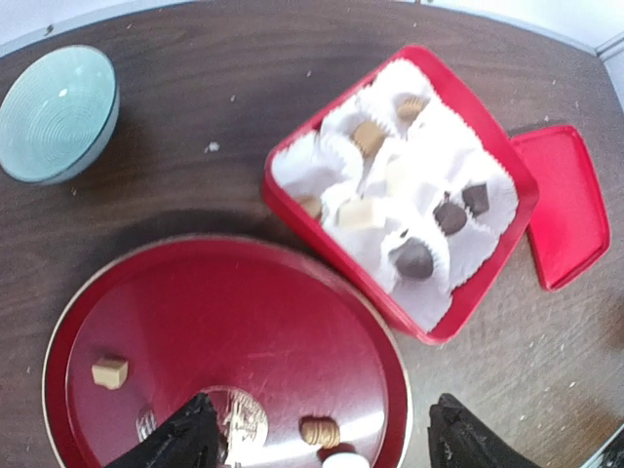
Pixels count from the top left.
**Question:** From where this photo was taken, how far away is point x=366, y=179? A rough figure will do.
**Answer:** 25 centimeters

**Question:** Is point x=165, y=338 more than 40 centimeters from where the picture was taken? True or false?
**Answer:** false

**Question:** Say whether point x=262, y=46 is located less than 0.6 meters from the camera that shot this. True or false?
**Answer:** true

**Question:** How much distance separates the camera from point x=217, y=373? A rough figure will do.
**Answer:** 23 centimeters

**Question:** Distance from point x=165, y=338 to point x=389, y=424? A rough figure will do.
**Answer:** 20 centimeters

